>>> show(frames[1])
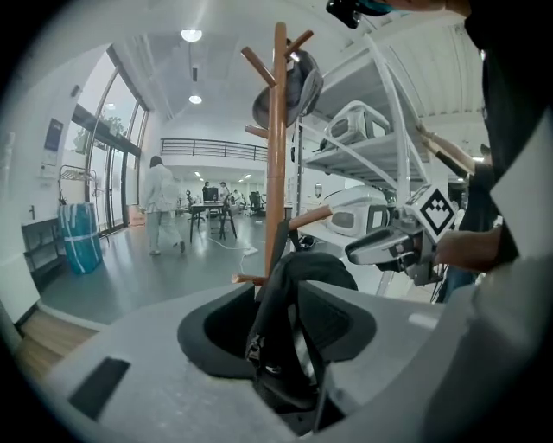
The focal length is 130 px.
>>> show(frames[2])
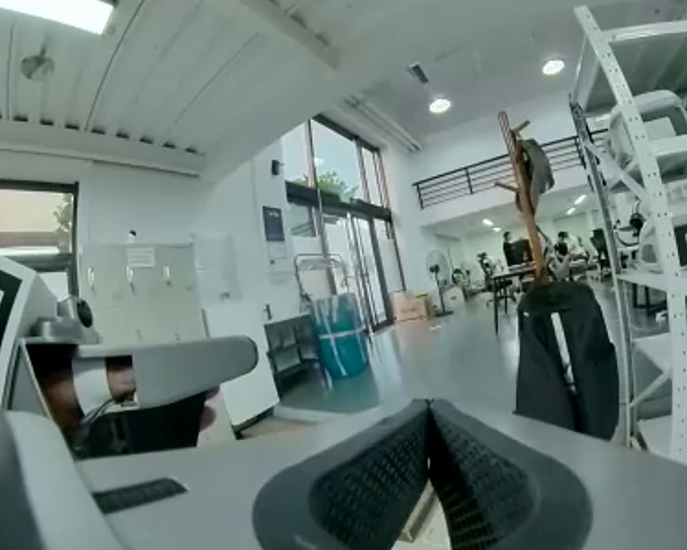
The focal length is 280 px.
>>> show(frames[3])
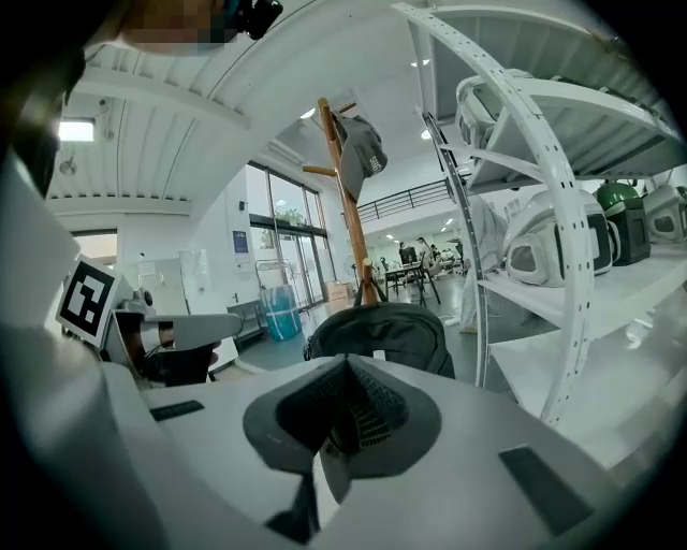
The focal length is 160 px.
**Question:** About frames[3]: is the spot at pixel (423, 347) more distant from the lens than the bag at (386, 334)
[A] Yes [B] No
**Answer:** [B]

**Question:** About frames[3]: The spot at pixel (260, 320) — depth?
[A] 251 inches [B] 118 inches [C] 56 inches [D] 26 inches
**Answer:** [B]

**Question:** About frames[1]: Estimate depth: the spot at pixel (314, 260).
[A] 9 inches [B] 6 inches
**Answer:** [A]

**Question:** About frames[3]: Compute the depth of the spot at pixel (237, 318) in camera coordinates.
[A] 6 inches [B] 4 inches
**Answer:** [A]

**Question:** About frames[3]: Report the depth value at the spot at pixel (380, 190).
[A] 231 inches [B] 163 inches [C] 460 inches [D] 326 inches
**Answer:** [A]

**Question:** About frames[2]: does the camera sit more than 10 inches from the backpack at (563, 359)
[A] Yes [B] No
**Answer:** [A]

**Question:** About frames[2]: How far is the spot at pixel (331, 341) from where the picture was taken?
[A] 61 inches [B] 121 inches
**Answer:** [B]

